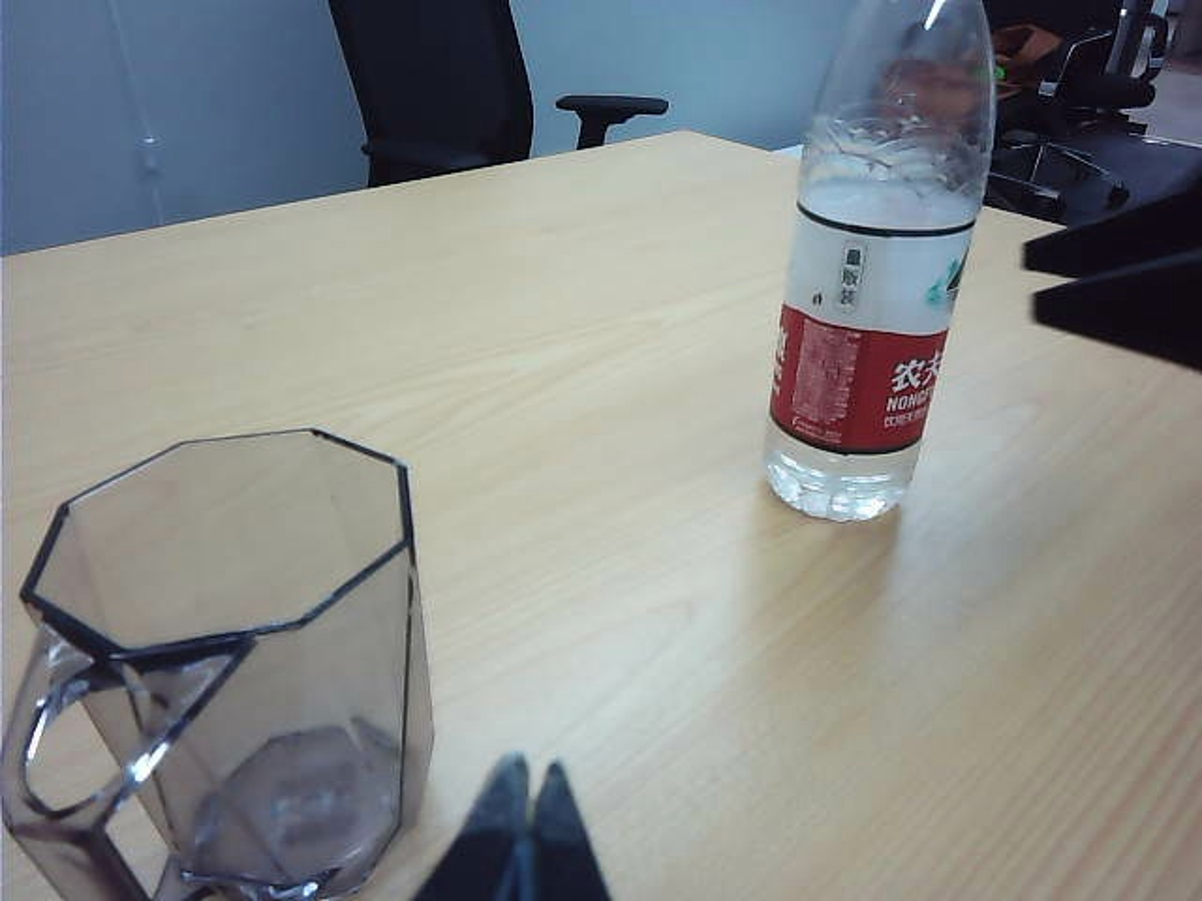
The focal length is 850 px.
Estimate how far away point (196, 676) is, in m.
0.156
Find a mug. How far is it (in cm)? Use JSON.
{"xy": [226, 659], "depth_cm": 15.8}
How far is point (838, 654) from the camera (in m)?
0.301
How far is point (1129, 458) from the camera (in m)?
0.413
